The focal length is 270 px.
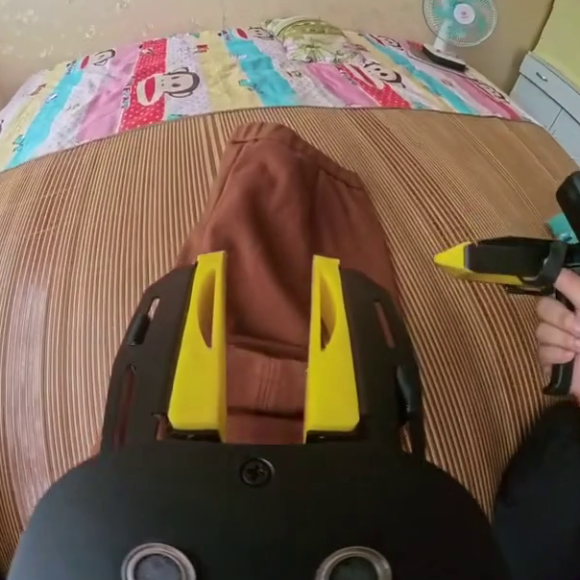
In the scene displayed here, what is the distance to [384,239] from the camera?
14.83 inches

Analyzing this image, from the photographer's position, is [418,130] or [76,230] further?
[418,130]

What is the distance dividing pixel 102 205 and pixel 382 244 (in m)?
0.441

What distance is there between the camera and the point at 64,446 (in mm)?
211

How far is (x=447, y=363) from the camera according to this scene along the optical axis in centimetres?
30.9

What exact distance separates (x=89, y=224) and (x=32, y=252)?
0.377ft

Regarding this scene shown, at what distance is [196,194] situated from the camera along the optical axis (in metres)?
0.381

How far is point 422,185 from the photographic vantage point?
44.4 centimetres

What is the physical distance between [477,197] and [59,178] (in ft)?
2.736

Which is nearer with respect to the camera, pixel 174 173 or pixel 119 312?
pixel 119 312

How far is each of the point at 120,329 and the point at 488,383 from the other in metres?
0.474

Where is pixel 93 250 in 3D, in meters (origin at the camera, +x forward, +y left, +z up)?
(0.319, 0.280, 0.051)

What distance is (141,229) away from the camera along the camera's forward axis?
342 mm

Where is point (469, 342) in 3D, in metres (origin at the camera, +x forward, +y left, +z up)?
(0.323, -0.244, -0.075)

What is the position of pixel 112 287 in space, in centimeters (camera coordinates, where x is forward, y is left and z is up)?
(30.2, 22.7, -0.1)

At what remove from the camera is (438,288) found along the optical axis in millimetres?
353

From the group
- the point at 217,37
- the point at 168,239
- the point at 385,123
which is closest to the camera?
the point at 168,239

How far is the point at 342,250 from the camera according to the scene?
34.5cm

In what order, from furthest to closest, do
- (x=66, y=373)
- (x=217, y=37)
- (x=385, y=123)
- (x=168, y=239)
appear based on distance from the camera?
(x=217, y=37), (x=385, y=123), (x=168, y=239), (x=66, y=373)

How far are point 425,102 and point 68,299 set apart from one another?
3.209 ft

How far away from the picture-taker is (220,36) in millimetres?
744

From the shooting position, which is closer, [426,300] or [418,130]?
[426,300]

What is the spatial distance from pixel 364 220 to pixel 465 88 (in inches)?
38.99
